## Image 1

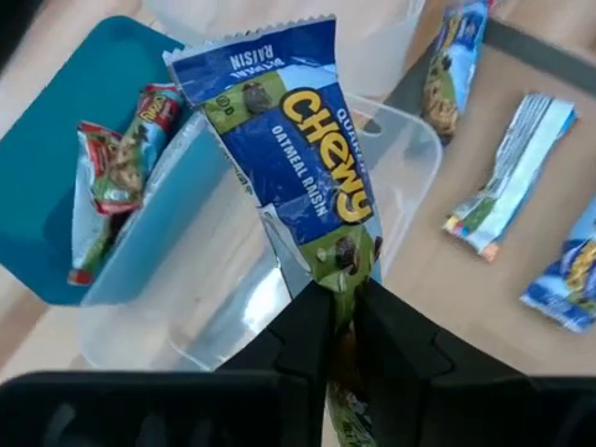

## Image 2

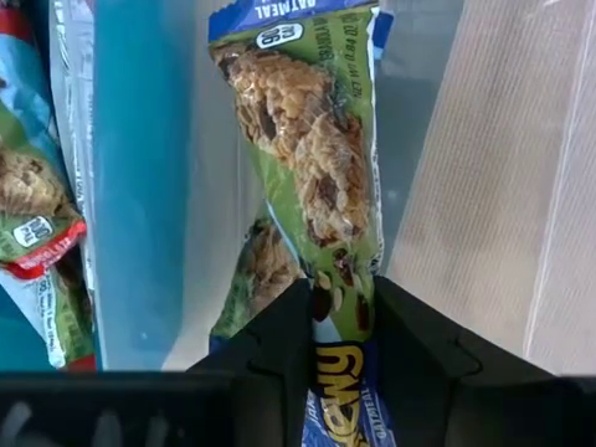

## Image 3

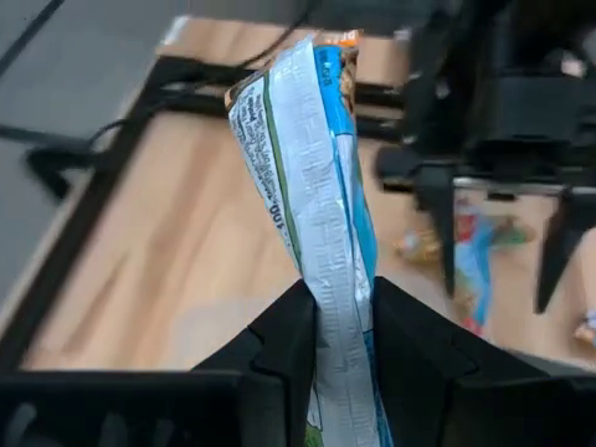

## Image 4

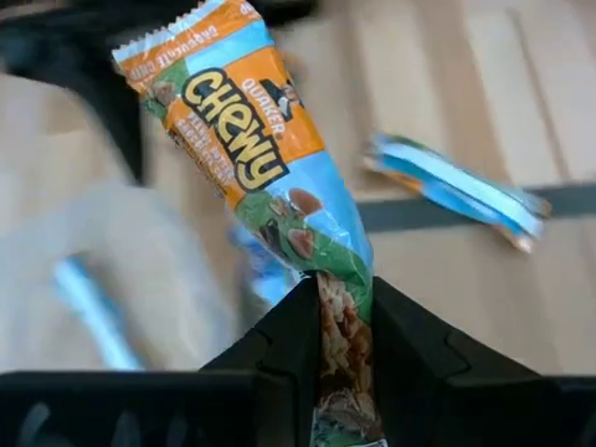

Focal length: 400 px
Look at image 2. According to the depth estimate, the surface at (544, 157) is 0.145 meters from the camera.
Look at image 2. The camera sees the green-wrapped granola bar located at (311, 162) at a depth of 0.090 meters.
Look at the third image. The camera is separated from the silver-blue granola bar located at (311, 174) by 0.094 meters.
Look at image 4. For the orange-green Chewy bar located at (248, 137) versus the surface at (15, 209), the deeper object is the surface at (15, 209).
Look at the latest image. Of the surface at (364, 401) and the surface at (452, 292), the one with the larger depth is the surface at (452, 292).
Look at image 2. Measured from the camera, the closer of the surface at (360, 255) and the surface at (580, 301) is the surface at (360, 255).
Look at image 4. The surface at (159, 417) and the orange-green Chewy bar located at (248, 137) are 0.069 meters apart.
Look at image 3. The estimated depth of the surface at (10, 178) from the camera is 1.272 meters.
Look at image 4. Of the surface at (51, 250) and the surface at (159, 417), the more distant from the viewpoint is the surface at (51, 250).
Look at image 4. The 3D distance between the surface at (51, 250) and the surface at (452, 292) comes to 0.334 meters.
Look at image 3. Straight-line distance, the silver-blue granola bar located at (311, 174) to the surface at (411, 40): 0.520 meters.
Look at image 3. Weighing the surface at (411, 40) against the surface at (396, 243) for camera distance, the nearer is the surface at (396, 243).
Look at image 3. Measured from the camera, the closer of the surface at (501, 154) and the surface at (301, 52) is the surface at (301, 52).
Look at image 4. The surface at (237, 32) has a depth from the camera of 0.099 meters.
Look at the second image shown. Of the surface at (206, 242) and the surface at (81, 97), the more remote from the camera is the surface at (206, 242).
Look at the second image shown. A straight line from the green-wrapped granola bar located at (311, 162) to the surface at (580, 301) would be 0.136 meters long.
